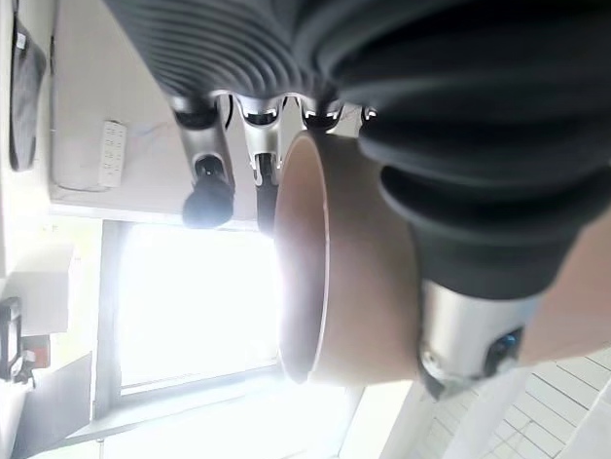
the spot at column 569, row 424 distance from viewpoint = 134.5 cm
farther item, the spot at column 69, row 389 vs the spot at column 604, row 314 = the spot at column 69, row 389
the spot at column 47, row 147 distance from the spot at column 569, row 424 = 239.7 cm
closer one (the spot at column 429, row 216, the spot at column 270, row 141) = the spot at column 429, row 216
the spot at column 47, row 147 or the spot at column 8, row 344 nearer camera = the spot at column 8, row 344
the spot at column 429, row 216 / the spot at column 604, row 314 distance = 8.9 cm
